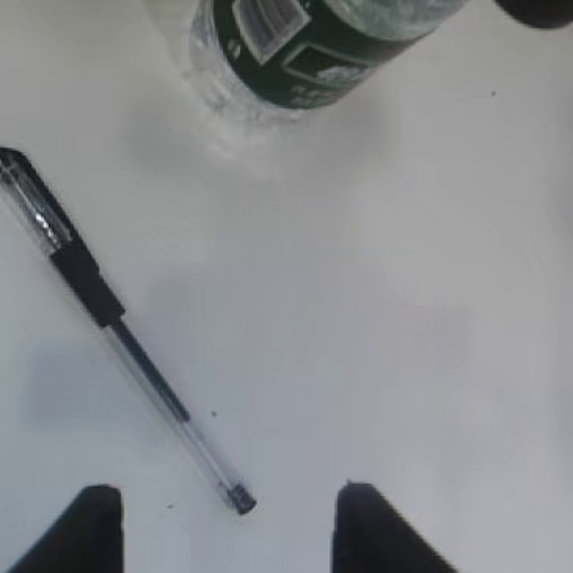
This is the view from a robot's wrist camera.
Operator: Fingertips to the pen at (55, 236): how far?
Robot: Roughly 15.9 cm.
